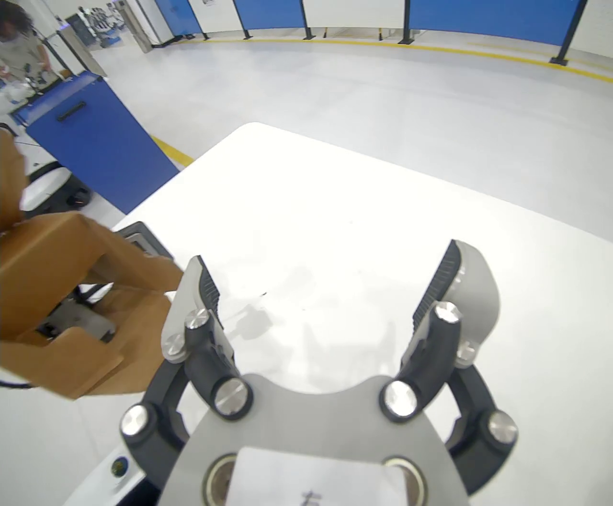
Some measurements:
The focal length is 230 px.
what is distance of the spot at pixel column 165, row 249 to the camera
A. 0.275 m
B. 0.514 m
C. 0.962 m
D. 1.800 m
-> A. 0.275 m
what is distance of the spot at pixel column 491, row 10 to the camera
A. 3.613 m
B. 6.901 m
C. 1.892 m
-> C. 1.892 m
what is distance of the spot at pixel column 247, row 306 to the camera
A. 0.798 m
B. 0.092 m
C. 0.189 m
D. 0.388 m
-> D. 0.388 m
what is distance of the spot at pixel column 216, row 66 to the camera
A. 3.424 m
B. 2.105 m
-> A. 3.424 m
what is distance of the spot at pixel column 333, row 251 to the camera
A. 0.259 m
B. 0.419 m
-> B. 0.419 m
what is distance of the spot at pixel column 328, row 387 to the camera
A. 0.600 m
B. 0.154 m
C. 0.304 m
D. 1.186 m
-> C. 0.304 m
